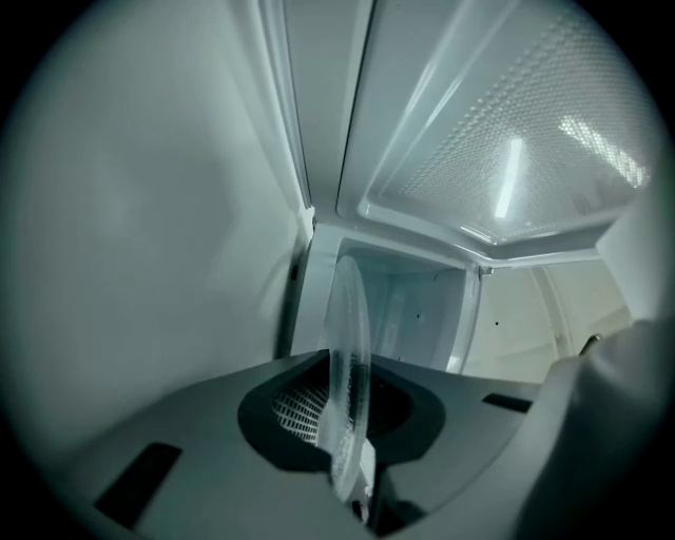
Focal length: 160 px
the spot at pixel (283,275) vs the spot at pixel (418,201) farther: the spot at pixel (283,275)
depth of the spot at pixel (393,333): 36.6 cm
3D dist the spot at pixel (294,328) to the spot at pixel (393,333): 30.4 cm
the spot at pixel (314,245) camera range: 15.2 cm
